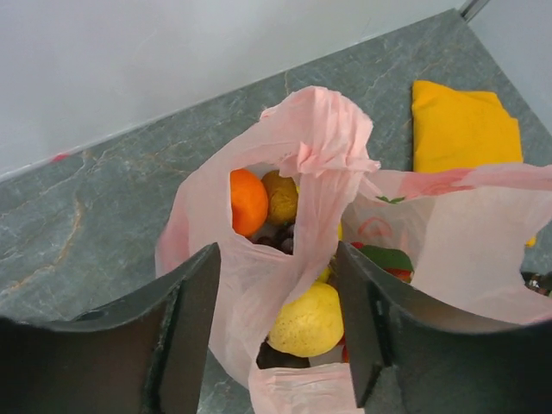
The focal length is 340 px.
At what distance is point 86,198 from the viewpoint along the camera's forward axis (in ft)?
1.296

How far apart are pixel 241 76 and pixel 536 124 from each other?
0.564 m

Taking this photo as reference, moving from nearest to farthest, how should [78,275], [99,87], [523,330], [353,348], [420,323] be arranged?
1. [523,330]
2. [420,323]
3. [353,348]
4. [99,87]
5. [78,275]

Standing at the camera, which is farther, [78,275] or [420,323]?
[78,275]

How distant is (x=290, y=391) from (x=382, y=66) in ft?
1.719

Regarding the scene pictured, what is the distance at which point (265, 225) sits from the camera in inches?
16.38

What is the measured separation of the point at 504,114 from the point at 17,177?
0.737 meters

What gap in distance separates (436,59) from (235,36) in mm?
411

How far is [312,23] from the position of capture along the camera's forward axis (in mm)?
454

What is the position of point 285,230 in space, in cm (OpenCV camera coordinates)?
(0.6, 2.8, 42.1)

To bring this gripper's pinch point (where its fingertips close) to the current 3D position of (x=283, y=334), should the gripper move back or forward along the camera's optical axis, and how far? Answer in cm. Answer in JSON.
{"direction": "forward", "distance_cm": 17.4}

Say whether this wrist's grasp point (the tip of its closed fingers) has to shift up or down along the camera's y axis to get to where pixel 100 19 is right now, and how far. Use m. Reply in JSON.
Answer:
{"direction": "up", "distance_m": 0.177}

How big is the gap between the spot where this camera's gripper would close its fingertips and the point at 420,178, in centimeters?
14.7

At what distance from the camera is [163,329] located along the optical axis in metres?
0.075

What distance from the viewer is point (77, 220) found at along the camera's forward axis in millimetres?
386

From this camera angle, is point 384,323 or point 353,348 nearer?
point 384,323

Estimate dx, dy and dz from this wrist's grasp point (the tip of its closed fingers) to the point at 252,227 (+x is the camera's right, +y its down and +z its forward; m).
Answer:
(-0.030, 0.003, 0.232)

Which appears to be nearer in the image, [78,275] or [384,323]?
[384,323]

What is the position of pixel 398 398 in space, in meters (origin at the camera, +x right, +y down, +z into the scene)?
(0.024, 0.040, 0.070)

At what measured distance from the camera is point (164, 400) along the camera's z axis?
7.6 cm

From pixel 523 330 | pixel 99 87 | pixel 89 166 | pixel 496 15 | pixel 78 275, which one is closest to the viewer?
pixel 523 330

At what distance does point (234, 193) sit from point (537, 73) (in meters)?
0.651

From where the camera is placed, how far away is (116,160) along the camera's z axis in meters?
0.416

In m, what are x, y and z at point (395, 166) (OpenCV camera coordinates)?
(0.177, -0.065, 0.522)

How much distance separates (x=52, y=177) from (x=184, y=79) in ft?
0.633

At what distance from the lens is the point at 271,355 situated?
0.371 m

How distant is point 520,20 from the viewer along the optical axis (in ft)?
2.055
